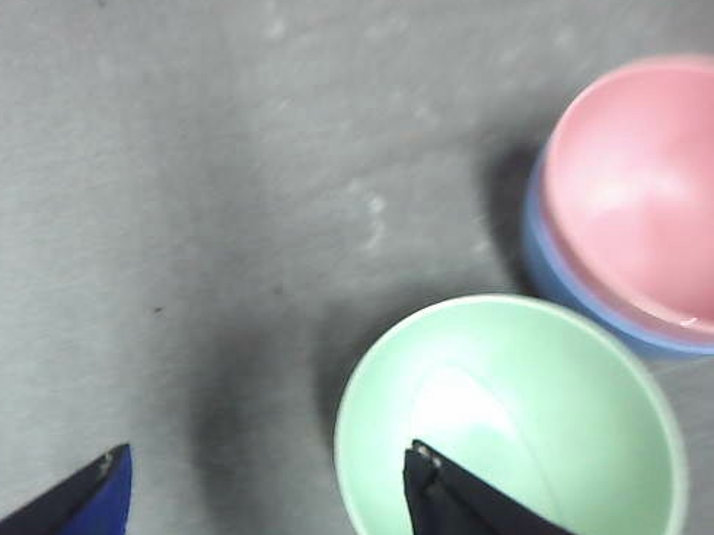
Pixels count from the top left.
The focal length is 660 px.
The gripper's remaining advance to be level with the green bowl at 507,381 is 20.7 cm.
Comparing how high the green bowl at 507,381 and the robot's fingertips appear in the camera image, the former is higher.
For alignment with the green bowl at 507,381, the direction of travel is right.
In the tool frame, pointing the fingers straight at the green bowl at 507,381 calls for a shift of 12.7 cm right and 7.8 cm down.
